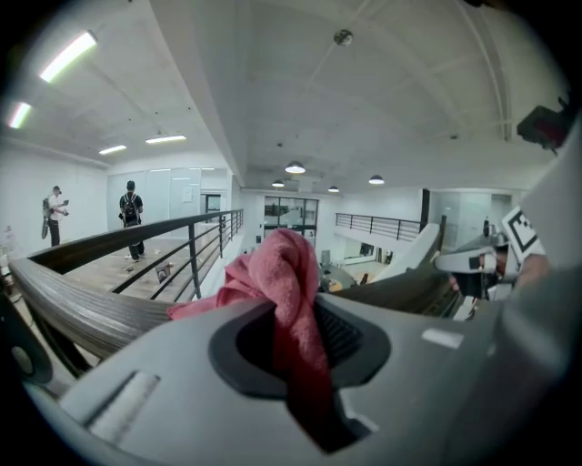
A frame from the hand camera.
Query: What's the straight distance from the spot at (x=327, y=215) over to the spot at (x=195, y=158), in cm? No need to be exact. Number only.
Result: 758
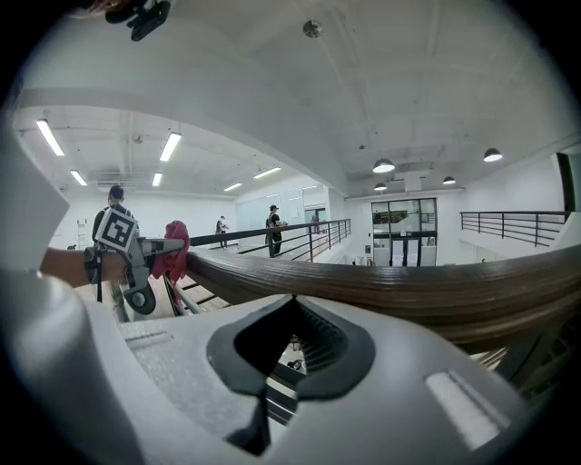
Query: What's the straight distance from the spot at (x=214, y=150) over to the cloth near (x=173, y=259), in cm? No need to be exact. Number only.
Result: 494
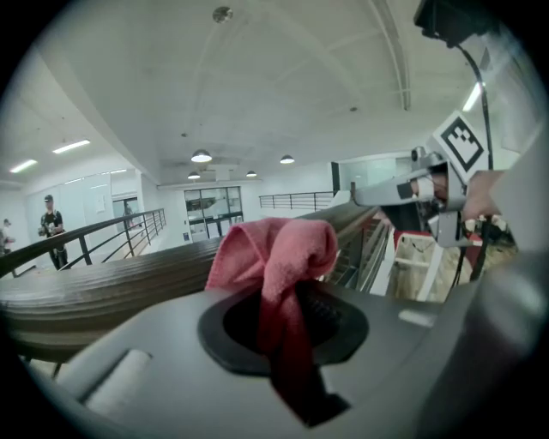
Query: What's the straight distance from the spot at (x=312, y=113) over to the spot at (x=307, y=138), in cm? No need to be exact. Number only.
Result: 137
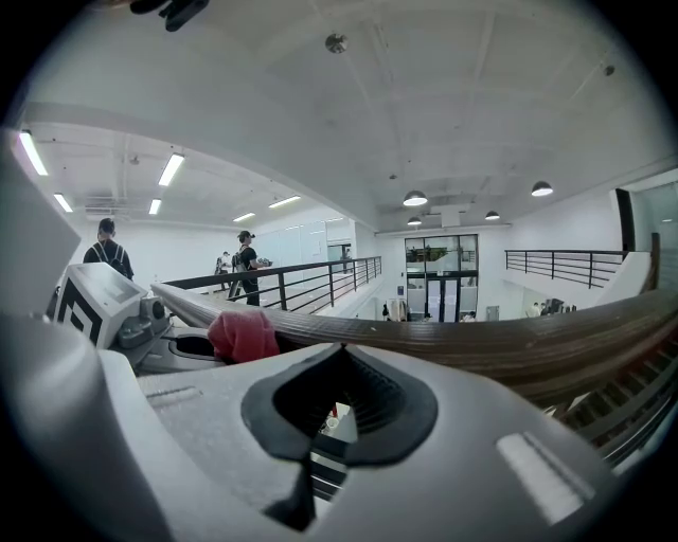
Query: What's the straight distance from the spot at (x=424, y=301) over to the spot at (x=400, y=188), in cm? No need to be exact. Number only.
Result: 522
